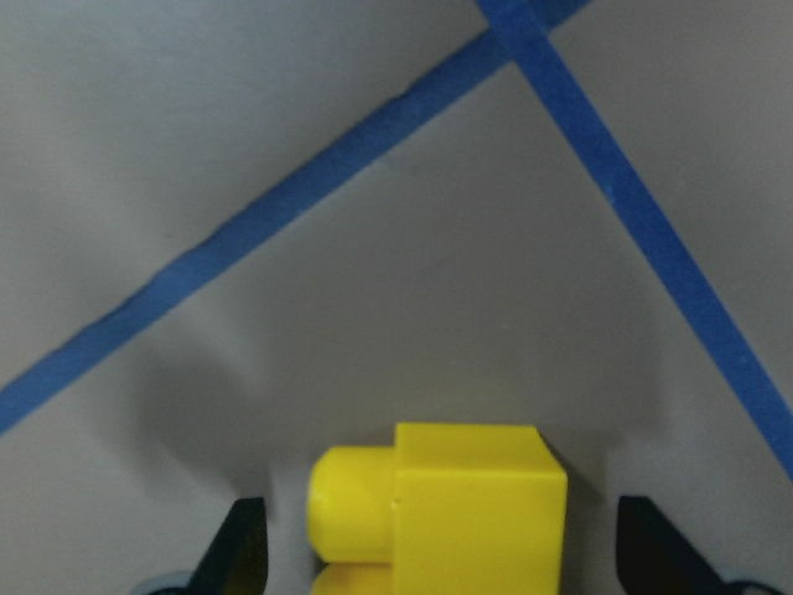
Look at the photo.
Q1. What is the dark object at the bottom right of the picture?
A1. It looks like one of the gripper's fingers.

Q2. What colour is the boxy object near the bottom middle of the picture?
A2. It is yellow.

Q3. my fingertips and the yellow brick near (451, 507): how far apart?
A3. 3.5 cm

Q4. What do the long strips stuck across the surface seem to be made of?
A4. They seem to be made of adhesive tape.

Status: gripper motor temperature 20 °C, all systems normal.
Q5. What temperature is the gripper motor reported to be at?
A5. The gripper motor is reported to be at 20 °C.

